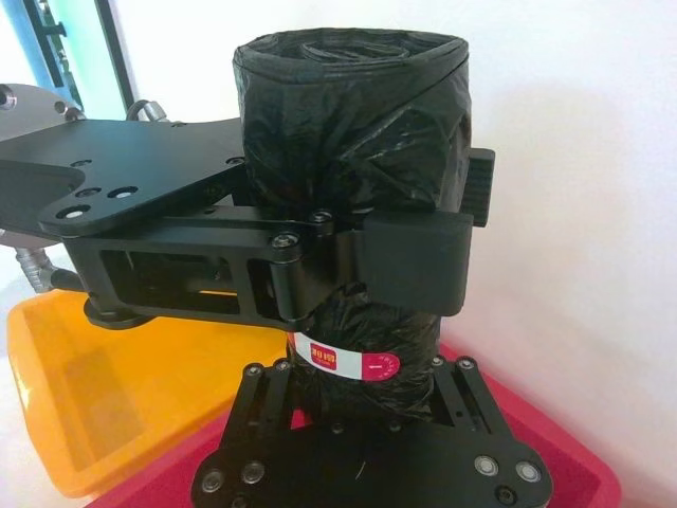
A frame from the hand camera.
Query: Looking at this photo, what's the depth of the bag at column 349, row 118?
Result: 8 centimeters
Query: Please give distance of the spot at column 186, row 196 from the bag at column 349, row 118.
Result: 4 centimeters
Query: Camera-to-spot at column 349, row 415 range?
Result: 12 centimeters
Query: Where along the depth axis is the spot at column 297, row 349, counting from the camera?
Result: 12 centimeters
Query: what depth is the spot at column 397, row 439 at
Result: 11 centimeters
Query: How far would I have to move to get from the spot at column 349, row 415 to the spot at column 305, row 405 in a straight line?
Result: 2 centimeters
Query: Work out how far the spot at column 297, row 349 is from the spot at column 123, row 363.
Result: 30 centimeters
